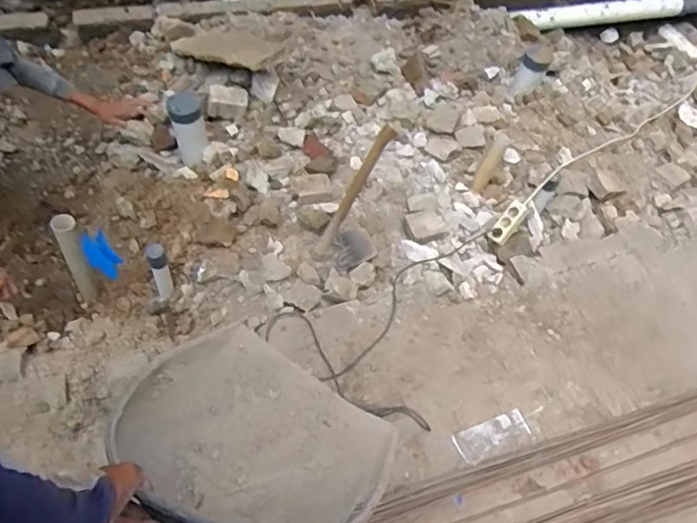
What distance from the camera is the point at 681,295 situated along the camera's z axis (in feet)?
6.15

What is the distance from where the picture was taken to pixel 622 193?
218.9cm

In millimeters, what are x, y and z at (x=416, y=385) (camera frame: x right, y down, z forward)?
(194, 354, 1608)

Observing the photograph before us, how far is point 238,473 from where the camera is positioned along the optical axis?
87.5 cm

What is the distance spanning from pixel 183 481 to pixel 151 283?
1.16m

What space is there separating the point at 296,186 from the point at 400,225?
16.19 inches

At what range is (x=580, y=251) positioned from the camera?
192.4cm

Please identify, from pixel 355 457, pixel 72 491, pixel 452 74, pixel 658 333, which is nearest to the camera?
pixel 72 491

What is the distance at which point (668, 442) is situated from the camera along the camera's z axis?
5.165ft

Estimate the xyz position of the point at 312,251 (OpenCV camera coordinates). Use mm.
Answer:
(-124, -35, 1928)

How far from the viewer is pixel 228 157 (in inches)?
88.15

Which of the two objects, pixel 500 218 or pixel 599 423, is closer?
pixel 599 423

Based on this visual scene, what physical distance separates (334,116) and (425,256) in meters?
0.87

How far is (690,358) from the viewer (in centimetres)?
171.5

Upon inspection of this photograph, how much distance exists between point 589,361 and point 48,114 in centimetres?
223.4

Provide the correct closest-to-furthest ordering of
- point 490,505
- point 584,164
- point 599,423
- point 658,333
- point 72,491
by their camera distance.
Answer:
point 72,491
point 490,505
point 599,423
point 658,333
point 584,164

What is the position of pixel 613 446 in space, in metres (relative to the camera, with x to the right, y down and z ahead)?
(0.730, 0.509, 1.548)

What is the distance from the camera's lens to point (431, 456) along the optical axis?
58.32 inches

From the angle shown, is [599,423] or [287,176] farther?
[287,176]

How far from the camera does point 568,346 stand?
1.74 m

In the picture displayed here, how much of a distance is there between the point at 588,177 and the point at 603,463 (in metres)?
1.18

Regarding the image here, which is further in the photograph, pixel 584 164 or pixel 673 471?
pixel 584 164

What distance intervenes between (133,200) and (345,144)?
86.5cm
